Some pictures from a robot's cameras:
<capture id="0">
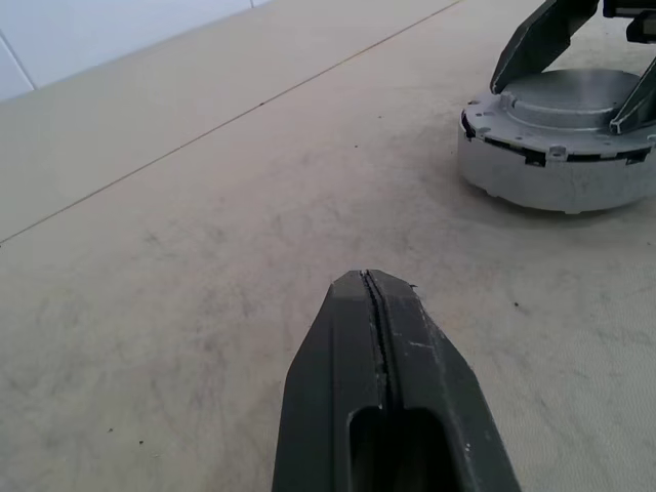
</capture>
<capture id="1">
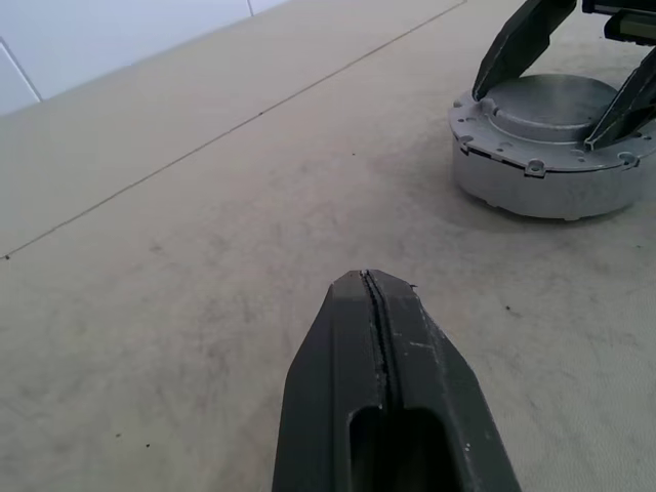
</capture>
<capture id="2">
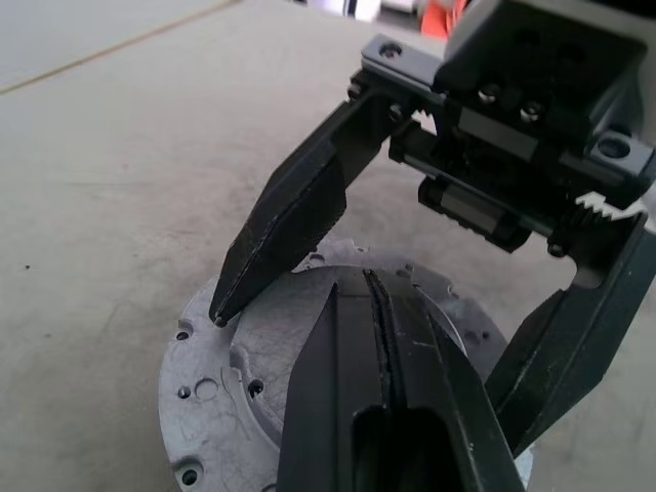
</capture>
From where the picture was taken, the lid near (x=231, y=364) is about 10.1 centimetres away.
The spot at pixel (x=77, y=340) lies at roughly 12.9 centimetres from the camera.
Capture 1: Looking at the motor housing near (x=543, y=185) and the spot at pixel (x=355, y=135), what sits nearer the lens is the motor housing near (x=543, y=185).
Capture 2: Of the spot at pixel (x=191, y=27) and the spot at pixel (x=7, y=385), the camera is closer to the spot at pixel (x=7, y=385).
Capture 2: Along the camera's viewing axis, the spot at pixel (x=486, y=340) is 11.8 centimetres out.
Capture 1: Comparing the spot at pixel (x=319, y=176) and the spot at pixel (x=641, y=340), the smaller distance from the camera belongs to the spot at pixel (x=641, y=340).
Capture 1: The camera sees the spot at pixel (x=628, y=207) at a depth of 17.9 centimetres.
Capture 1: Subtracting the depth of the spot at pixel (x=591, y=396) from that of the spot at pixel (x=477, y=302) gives 3.4 centimetres.
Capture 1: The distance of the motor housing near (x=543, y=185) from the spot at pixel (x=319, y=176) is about 12.4 centimetres.
